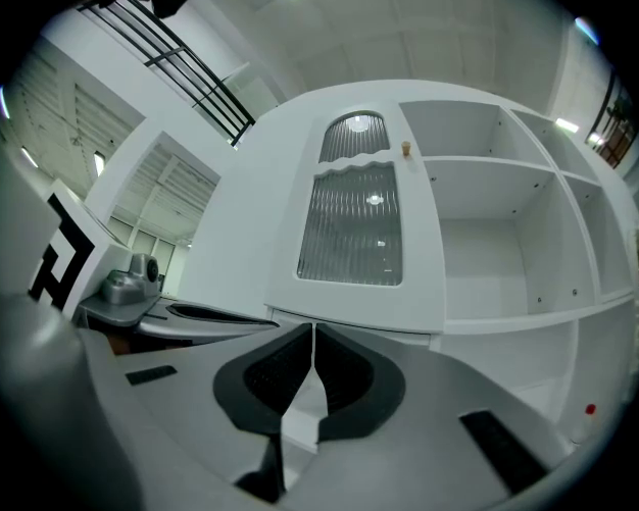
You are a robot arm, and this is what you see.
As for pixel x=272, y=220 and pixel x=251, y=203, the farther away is pixel x=251, y=203.
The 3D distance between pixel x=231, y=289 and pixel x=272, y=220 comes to 41.1cm.
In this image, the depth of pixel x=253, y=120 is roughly 183.9cm.
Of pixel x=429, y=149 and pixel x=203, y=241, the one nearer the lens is pixel x=429, y=149.
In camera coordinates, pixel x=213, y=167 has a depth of 131.6cm.
